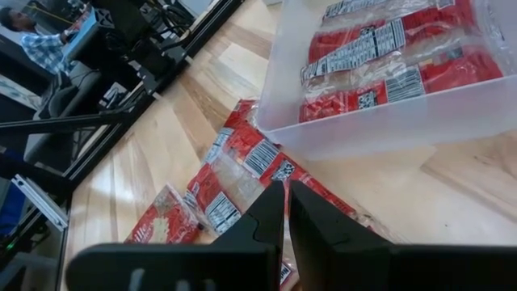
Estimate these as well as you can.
Please say whether the barcode strip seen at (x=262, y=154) appears left or right of the popcorn bag seen at (x=167, y=225) in the photo. right
Should the gripper move down or up in the image to line up with the popcorn bag seen at (x=167, y=225)? down
To reach the barcode strip in this image, which way should the popcorn bag seen at (x=167, y=225) go vertically? up
Does a forward translation of 40cm carry the gripper's fingertips past the point level with the popcorn bag seen at (x=167, y=225)? Yes
